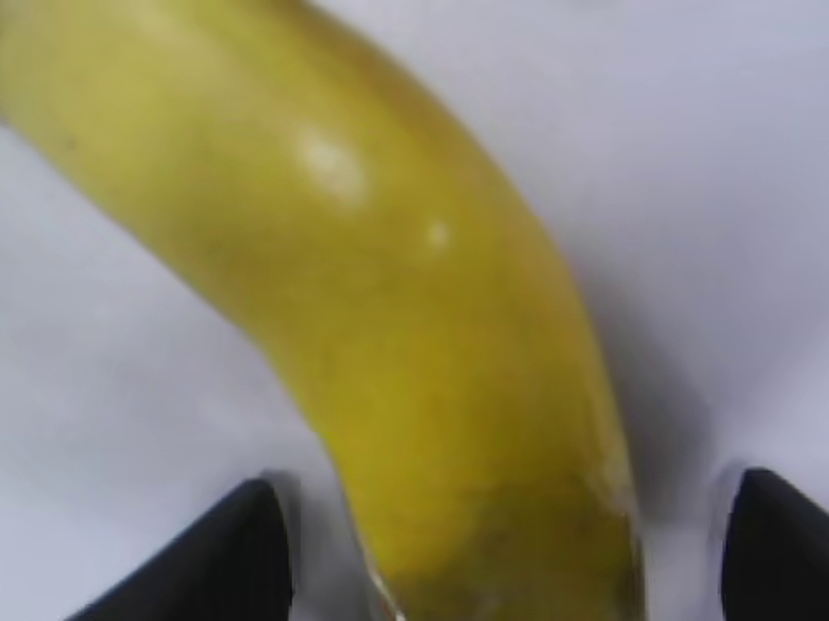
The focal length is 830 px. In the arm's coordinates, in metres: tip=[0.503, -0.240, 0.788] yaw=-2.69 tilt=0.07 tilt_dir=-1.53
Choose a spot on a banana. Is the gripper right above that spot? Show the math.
Banana: at (434, 388)
Going straight down, the gripper lands at: (512, 547)
Error right in the image ≈ -0.009 m
Error up in the image ≈ 0.032 m
Image right, in the arm's axes = (cos(yaw), sin(yaw)) = (cos(-2.69), sin(-2.69)) = (-0.900, -0.436)
Image up, in the arm's axes = (-sin(yaw), cos(yaw)) = (0.436, -0.900)
Move = error right × image right + error up × image up = -0.009 × (-0.900, -0.436) + 0.032 × (0.436, -0.900) = (0.022, -0.025) m
New position = tip + move = (0.503, -0.240) + (0.022, -0.025) = (0.525, -0.265) m
Distance to move = √(0.022² + (-0.025)²) = 0.033 m
Lined up (within 0.02 m)? 0.033 ≥ 0.02, so no
